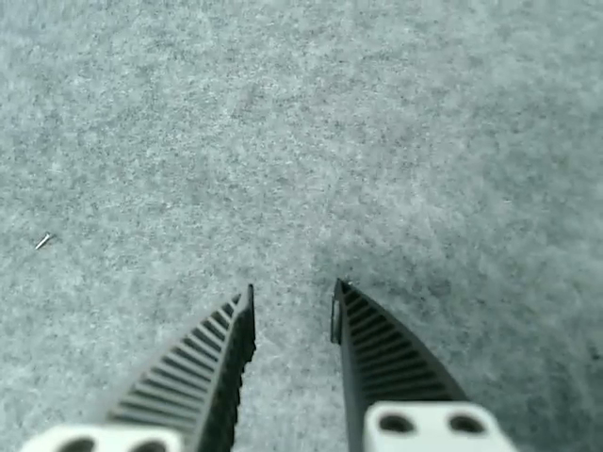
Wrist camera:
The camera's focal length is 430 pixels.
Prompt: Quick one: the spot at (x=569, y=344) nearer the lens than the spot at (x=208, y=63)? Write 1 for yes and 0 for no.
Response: 1

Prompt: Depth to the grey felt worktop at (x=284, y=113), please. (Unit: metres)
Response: 0.156

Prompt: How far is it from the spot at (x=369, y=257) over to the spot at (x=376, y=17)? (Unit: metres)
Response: 0.088

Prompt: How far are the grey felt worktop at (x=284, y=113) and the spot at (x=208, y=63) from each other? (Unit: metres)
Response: 0.035

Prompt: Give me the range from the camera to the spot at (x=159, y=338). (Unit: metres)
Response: 0.146

